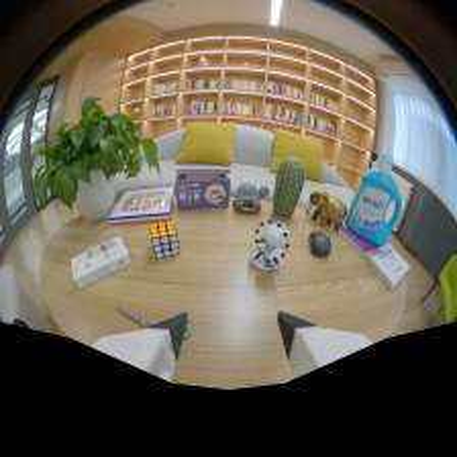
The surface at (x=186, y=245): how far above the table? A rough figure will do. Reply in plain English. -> Its height is 0 mm.
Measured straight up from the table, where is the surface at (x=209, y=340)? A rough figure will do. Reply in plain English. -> Its height is 0 mm.
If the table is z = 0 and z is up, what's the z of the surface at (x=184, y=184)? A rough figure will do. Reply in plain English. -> It's 81 mm up.
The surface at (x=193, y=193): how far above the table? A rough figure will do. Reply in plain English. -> Its height is 52 mm.
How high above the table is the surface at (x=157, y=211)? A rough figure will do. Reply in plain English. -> Its height is 25 mm.
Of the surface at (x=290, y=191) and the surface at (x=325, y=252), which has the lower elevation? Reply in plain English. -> The surface at (x=325, y=252) is lower.
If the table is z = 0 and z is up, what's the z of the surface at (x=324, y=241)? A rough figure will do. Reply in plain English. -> It's 32 mm up.
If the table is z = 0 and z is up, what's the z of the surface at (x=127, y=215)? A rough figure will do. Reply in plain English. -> It's 26 mm up.
